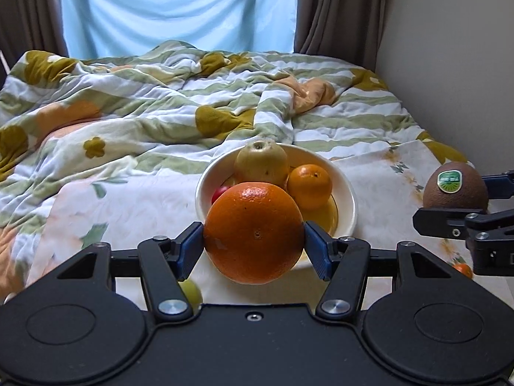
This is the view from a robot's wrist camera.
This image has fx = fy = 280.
Horizontally speaking, is the large orange near 253,234 between the kiwi and the left edge of the image? Return JSON.
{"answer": "yes"}
Were this image turned on its side counterclockwise, would the large orange near 253,234 be shown below or above the kiwi? Return JSON.
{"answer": "below"}
